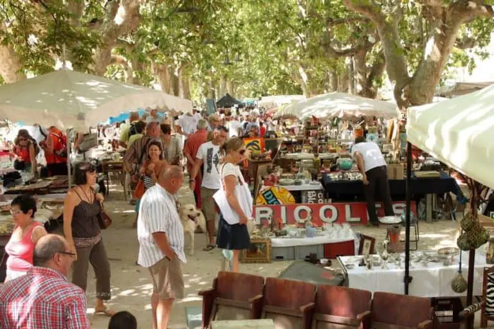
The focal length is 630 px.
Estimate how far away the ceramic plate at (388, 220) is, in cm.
1028.9
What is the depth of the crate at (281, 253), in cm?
863.3
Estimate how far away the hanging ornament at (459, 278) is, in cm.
584.0
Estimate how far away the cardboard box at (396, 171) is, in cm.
1135.9
